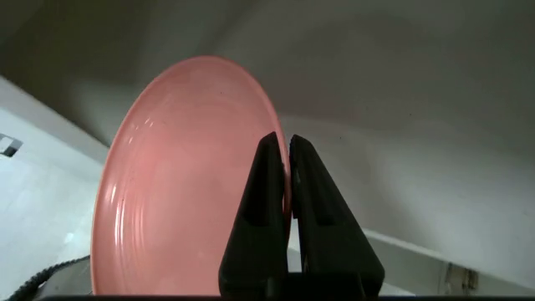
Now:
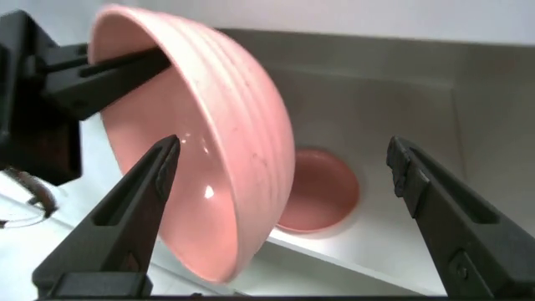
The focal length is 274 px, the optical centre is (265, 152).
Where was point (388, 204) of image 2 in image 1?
[410, 107]
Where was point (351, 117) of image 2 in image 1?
out of view
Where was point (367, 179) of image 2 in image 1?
[374, 65]
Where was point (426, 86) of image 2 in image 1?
out of view
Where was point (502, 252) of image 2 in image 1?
on the gripper
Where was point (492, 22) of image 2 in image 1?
out of view
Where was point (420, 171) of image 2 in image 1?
on the gripper
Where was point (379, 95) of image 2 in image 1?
out of view
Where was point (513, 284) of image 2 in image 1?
on the gripper
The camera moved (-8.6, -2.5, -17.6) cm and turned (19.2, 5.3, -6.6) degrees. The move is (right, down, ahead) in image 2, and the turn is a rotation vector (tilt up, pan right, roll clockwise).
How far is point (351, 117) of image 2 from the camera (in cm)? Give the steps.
Same point in image 1: out of view, so can't triangulate
Depth: about 56.6 cm
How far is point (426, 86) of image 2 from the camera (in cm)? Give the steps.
Same point in image 1: out of view, so can't triangulate
Depth: about 60.9 cm
